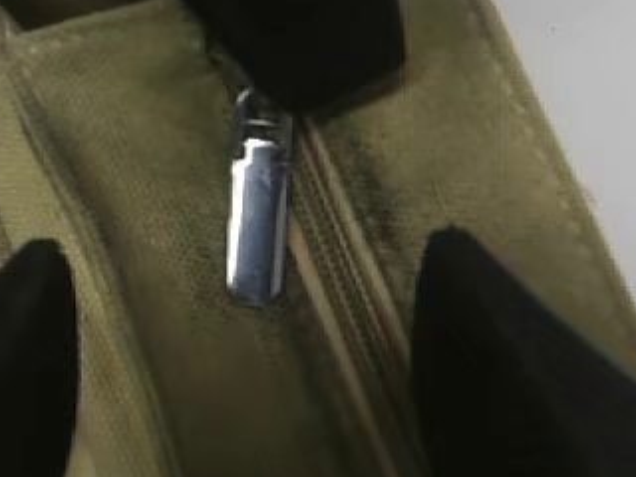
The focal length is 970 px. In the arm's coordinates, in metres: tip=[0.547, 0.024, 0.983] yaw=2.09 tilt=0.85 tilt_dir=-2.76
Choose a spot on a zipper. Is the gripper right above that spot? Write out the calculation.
Zipper: at (344, 251)
Going straight down, the gripper lands at: (226, 346)
Error right in the picture ≈ 0.018 m
Error up in the picture ≈ 0.013 m
Picture right, in the arm's axes = (cos(yaw), sin(yaw)) = (cos(2.09), sin(2.09)) = (-0.496, 0.868)
Picture up, in the arm's axes = (-sin(yaw), cos(yaw)) = (-0.868, -0.496)
Move = error right * picture right + error up * picture up = 0.018 * (-0.496, 0.868) + 0.013 * (-0.868, -0.496) = (-0.020, 0.009) m
New position = tip + move = (0.547, 0.024) + (-0.020, 0.009) = (0.527, 0.033) m
Distance to move = sqrt((-0.020)^2 + 0.009^2) = 0.022 m
Lined up (within 0.02 m)? 0.022 >= 0.02, so no
